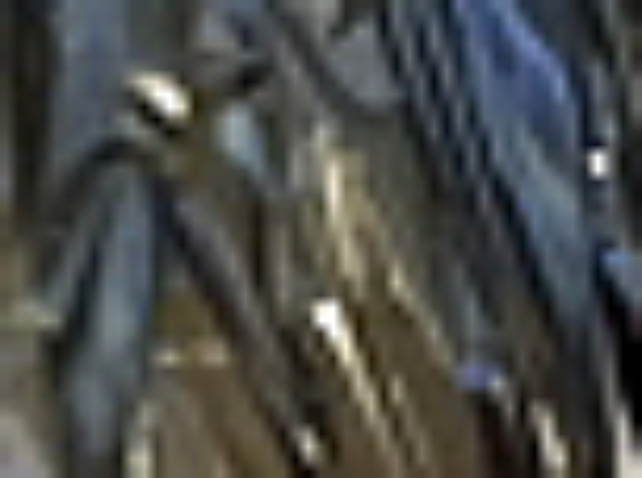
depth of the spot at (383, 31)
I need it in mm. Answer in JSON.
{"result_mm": 133}
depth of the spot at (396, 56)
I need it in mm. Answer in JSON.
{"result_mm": 132}
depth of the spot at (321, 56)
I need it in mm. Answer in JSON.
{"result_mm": 134}
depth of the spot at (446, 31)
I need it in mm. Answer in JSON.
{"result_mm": 130}
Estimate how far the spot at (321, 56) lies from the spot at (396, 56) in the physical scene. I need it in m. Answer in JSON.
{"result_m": 0.009}
